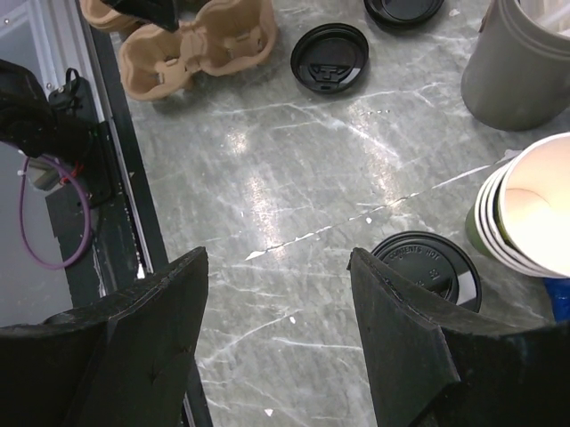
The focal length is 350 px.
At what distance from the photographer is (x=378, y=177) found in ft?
1.30

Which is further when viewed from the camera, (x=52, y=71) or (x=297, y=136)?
(x=52, y=71)

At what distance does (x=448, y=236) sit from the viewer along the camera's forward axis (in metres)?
0.37

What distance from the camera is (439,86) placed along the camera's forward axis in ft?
1.28

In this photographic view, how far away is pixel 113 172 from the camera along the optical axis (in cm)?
49.1

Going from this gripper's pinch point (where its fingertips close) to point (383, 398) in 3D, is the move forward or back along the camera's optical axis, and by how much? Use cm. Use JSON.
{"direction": "back", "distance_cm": 4.9}

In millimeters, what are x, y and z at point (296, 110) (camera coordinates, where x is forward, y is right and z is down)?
(433, 6, -125)

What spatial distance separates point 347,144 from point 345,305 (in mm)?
184

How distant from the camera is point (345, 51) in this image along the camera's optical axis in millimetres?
418

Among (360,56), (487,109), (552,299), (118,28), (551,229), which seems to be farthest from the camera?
(118,28)

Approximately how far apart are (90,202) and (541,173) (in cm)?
51.5

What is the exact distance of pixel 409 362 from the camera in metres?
0.08

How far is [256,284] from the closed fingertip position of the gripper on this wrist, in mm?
279

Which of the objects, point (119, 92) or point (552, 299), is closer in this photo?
point (552, 299)

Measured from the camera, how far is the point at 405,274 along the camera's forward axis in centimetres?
26.6

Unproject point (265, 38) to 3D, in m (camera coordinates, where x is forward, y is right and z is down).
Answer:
(0.419, -0.031, -0.208)

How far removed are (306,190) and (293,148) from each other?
0.06m

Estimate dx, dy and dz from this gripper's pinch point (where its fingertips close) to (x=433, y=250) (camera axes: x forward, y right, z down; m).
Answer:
(0.114, 0.112, 0.011)

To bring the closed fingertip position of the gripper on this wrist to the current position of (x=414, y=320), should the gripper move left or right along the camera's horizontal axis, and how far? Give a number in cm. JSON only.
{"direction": "right", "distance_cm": 3.2}

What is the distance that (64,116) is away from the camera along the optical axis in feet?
1.49

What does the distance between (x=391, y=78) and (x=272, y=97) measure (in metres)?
0.14

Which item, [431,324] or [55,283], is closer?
[431,324]

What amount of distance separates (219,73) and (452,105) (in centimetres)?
27.1

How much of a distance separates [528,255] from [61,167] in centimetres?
56.0

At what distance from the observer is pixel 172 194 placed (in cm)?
46.4

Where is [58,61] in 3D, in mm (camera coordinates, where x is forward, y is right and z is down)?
(545, -367, -236)

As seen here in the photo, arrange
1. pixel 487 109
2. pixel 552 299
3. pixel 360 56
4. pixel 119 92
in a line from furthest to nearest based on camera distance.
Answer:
pixel 119 92 → pixel 360 56 → pixel 487 109 → pixel 552 299
